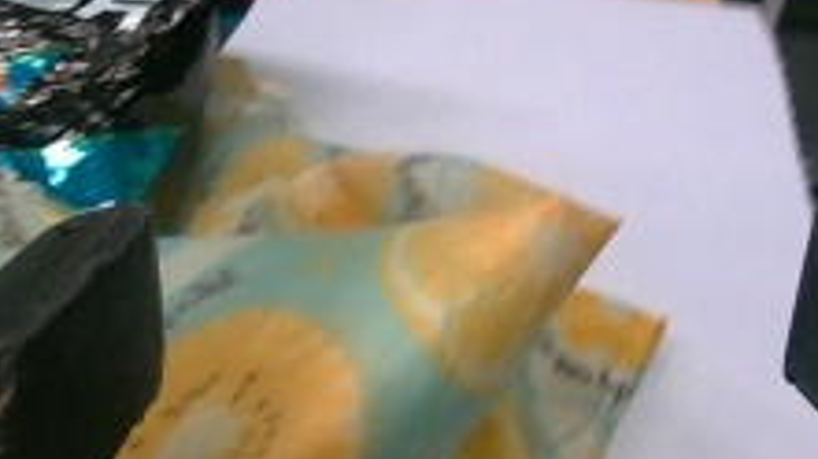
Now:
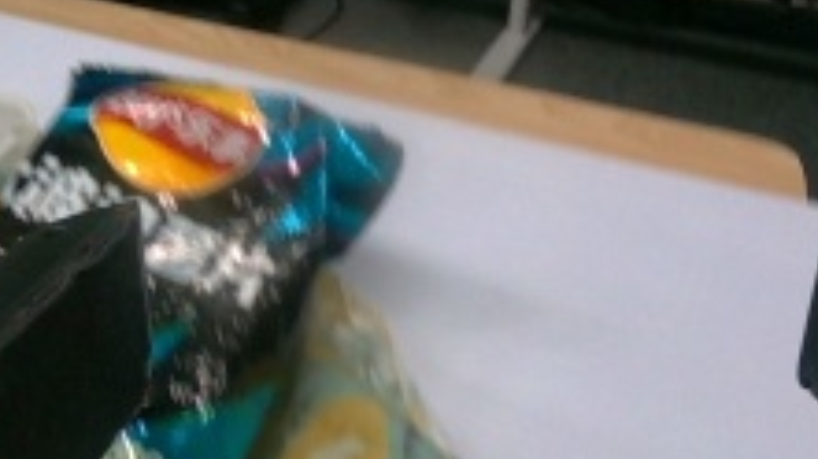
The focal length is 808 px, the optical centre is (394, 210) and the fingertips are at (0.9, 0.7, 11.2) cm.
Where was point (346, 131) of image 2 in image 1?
out of view
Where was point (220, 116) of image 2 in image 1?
out of view
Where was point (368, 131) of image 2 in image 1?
out of view
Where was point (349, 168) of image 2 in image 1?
out of view
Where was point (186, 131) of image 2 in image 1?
out of view
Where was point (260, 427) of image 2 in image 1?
[168, 161]
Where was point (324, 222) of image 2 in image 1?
out of view
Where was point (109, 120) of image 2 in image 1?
out of view
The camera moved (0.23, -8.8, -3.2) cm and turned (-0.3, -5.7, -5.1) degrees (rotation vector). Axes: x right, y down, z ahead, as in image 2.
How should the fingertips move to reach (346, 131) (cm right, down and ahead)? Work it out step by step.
Same point in image 1: out of view, so can't triangulate
Depth: about 29.7 cm
Right of the camera = (x - centre x) * depth / focal length = (346 - 394) * 29.7 / 808 = -1.8 cm
Down from the camera = (y - centre y) * depth / focal length = (131 - 210) * 29.7 / 808 = -2.9 cm
Offset = (right, down, depth) - fingertips = (-1.8, -2.9, 29.7) - (0.9, 0.7, 11.2) = (-2.7, -3.6, 18.5) cm
Would closing now pinch that exact spot? no
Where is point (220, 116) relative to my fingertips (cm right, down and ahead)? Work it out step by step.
Same point in image 1: out of view, so can't triangulate
Depth: about 29.8 cm
Right of the camera = (x - centre x) * depth / focal length = (220 - 394) * 29.8 / 808 = -6.4 cm
Down from the camera = (y - centre y) * depth / focal length = (116 - 210) * 29.8 / 808 = -3.5 cm
Offset = (right, down, depth) - fingertips = (-6.4, -3.5, 29.8) - (0.9, 0.7, 11.2) = (-7.3, -4.2, 18.6) cm
Would closing now pinch that exact spot? no
